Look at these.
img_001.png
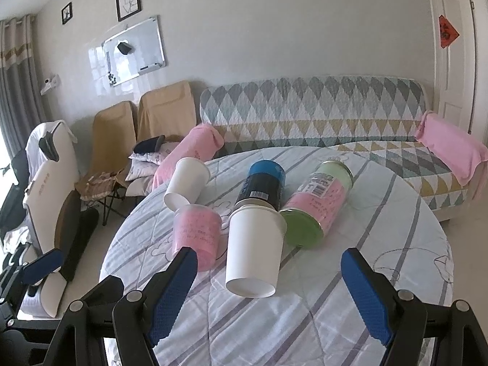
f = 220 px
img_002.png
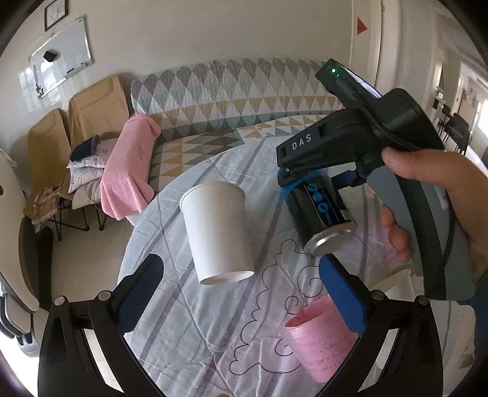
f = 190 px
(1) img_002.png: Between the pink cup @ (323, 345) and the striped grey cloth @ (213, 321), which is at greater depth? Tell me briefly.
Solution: The striped grey cloth, I'd say.
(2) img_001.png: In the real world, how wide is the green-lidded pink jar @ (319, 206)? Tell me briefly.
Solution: Something like 61 millimetres.
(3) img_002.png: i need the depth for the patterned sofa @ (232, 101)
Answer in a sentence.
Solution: The depth is 1040 millimetres.
